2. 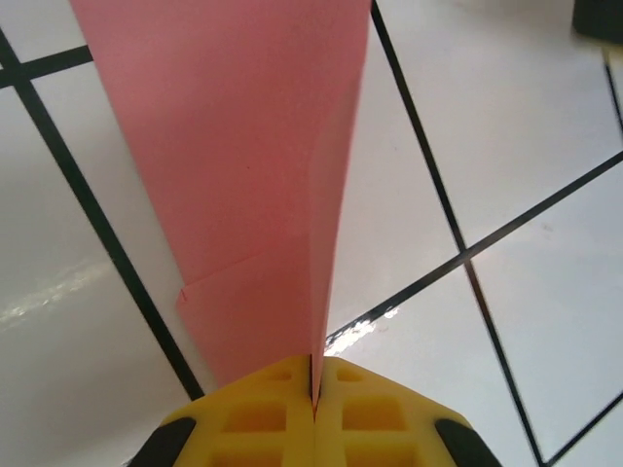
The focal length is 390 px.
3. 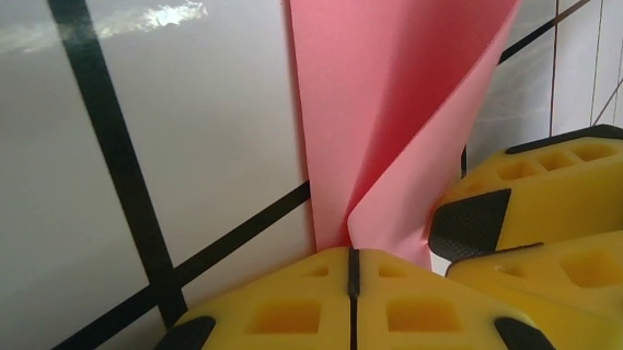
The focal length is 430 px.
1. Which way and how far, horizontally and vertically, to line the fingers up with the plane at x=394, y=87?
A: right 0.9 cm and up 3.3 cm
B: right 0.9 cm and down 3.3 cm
A
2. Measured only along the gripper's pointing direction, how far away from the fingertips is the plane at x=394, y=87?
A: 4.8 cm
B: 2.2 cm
B
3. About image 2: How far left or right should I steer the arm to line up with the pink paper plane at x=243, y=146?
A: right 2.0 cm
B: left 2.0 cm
B
